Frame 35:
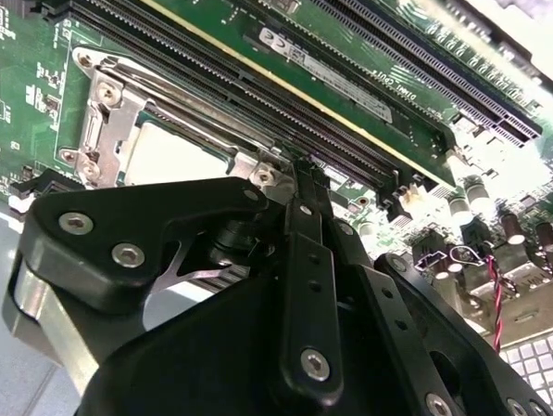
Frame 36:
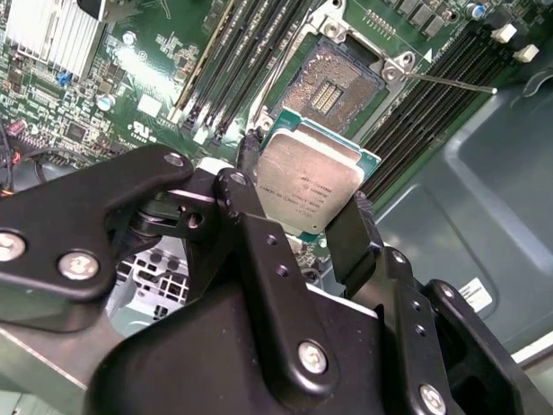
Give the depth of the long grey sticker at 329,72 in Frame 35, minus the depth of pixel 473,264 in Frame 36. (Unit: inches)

-3.0 inches

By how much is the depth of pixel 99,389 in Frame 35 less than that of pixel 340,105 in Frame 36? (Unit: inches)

7.1 inches

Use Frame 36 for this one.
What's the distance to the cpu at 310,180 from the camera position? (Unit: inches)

5.7 inches

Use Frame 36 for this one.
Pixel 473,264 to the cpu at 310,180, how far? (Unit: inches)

4.3 inches

